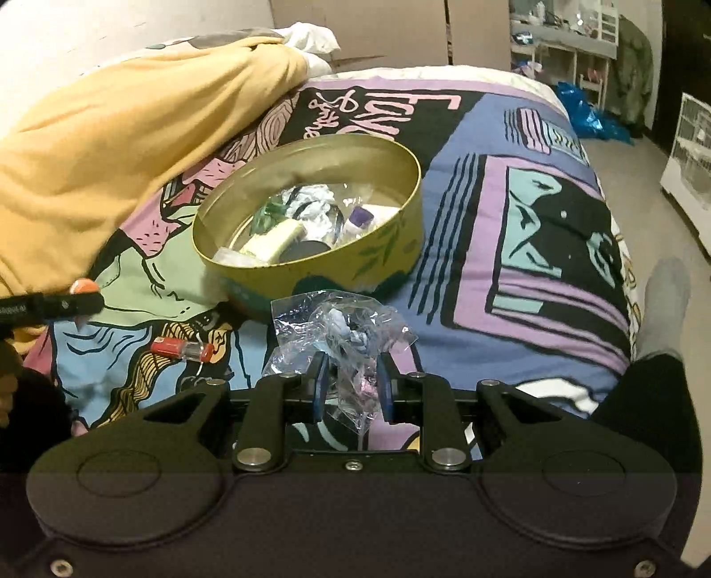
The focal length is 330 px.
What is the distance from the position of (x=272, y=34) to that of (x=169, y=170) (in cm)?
63.2

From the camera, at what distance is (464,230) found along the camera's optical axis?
0.369 meters

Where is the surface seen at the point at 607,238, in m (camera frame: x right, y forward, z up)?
(0.342, 0.345, 0.054)

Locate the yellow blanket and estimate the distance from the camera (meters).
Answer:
(111, 146), 0.466 meters

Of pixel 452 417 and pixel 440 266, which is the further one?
pixel 440 266

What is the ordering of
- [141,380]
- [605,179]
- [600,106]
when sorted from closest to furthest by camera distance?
[141,380]
[605,179]
[600,106]

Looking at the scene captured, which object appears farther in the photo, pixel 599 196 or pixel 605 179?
pixel 605 179

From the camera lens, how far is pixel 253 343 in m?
0.318

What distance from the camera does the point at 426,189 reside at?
1.443 ft

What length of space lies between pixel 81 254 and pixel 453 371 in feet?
1.967

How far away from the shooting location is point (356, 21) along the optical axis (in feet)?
5.609

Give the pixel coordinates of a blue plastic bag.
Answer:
[587,111]

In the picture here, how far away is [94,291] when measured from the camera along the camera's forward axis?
21.3 centimetres

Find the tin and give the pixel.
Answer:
(391, 231)

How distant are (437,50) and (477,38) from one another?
27.6 cm

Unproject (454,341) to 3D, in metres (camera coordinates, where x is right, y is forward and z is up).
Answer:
(0.089, 0.278, -0.055)

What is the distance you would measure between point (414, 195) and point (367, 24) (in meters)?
2.127

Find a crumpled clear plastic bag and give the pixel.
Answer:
[341,329]

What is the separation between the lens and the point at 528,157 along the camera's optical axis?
0.450 m

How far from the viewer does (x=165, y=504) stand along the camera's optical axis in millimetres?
38

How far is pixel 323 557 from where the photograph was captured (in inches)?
1.31
